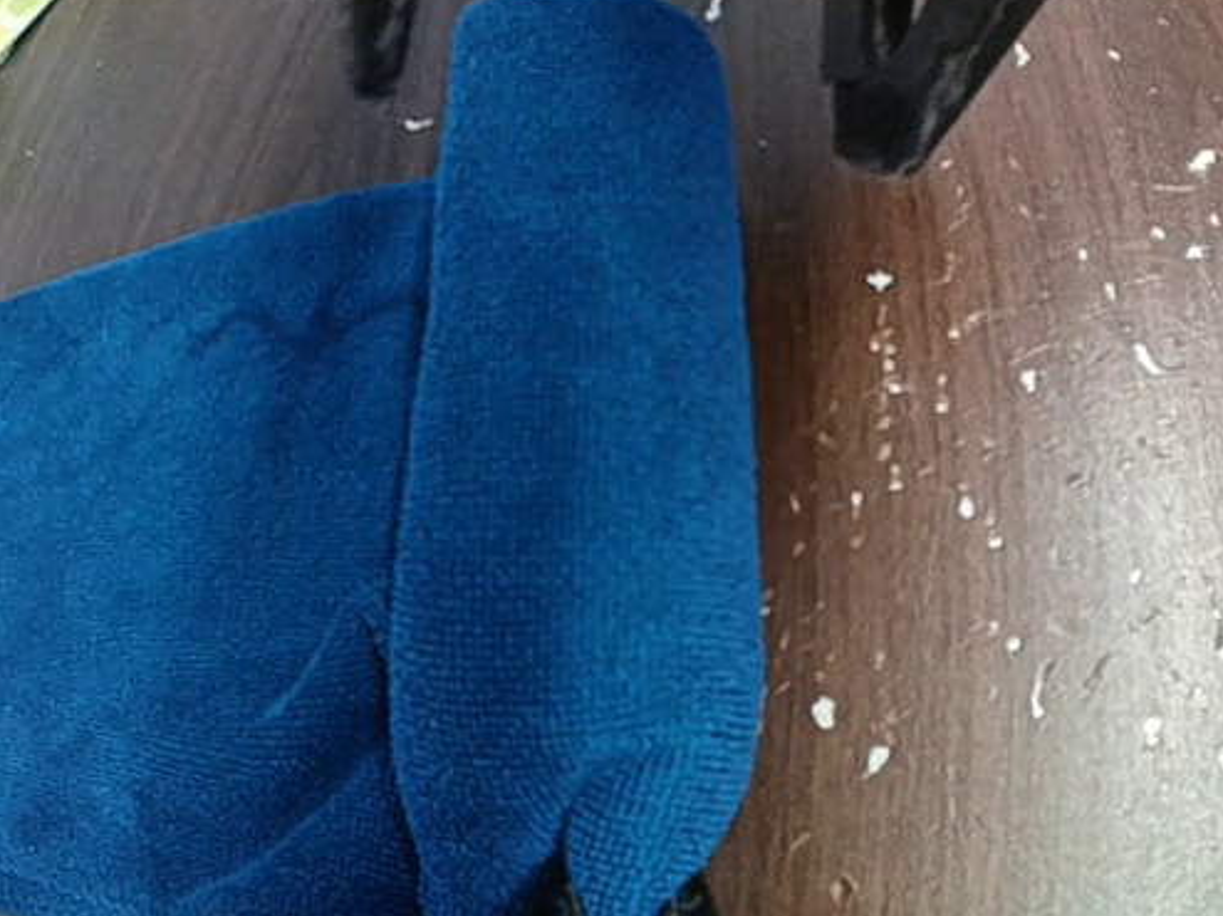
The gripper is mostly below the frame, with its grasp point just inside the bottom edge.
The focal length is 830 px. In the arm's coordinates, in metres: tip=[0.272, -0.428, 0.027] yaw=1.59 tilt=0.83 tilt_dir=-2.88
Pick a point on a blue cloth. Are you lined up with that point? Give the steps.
Blue cloth: pixel (303, 583)
Spot straight below the gripper: (649, 884)
Gap right in the image ≈ -0.051 m
Gap up in the image ≈ 0.044 m
Image right, in the arm's axes = (cos(yaw), sin(yaw)) = (cos(1.59), sin(1.59)) = (-0.019, 1.000)
Image up, in the arm's axes = (-sin(yaw), cos(yaw)) = (-1.000, -0.019)
Move = gap right * image right + gap up * image up = -0.051 * (-0.019, 1.000) + 0.044 * (-1.000, -0.019) = (-0.043, -0.052) m
Goal = tip + move = (0.272, -0.428) + (-0.043, -0.052) = (0.229, -0.480) m
Distance to move = sqrt((-0.043)^2 + (-0.052)^2) = 0.067 m
Lined up (within 0.02 m)? 0.067 >= 0.02, so no
